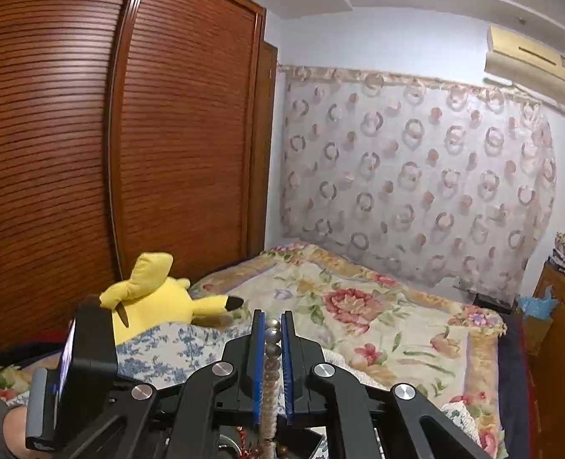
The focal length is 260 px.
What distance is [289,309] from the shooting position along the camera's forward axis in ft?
3.250

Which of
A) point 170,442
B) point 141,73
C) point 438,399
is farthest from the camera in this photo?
point 141,73

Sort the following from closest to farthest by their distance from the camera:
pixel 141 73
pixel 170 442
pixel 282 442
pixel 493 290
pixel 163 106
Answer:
1. pixel 170 442
2. pixel 282 442
3. pixel 141 73
4. pixel 163 106
5. pixel 493 290

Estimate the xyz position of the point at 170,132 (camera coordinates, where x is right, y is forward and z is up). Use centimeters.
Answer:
(-41.5, 87.1, 37.7)

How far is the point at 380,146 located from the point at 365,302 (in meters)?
1.254

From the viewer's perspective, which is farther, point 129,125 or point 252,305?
point 252,305

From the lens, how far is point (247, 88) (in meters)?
1.153

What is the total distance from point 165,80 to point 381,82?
159.6 centimetres

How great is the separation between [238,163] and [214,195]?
21.4 centimetres

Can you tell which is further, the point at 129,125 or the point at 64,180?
the point at 129,125

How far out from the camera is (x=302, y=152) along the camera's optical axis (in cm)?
215.7

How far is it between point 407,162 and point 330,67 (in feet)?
3.353

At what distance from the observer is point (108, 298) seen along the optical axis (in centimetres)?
53.1

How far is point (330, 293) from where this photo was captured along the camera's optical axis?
1139mm

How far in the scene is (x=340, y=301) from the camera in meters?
1.081

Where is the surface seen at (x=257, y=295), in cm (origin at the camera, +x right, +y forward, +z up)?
(-10.1, 100.9, -26.4)

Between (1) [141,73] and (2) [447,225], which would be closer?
(1) [141,73]

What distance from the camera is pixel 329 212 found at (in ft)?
7.020

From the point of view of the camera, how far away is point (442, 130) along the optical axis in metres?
1.515

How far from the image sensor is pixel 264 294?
1035 millimetres

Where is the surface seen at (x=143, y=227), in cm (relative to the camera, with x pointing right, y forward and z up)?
(-51.2, 86.2, 1.6)

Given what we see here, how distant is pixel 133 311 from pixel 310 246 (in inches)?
41.18

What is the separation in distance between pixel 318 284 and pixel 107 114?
1.127 meters
